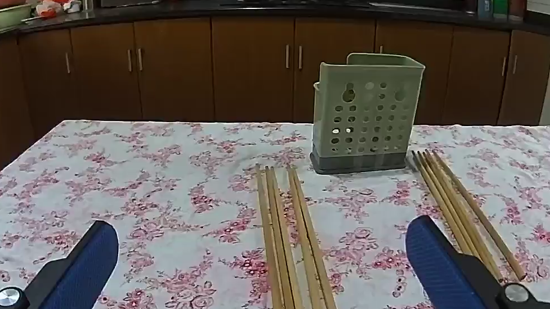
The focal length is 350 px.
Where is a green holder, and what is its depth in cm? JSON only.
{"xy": [366, 114], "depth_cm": 41.4}
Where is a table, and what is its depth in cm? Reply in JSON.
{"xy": [151, 162], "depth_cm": 46.4}
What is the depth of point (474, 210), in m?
0.344
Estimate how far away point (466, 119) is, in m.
1.662
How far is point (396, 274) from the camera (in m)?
0.271
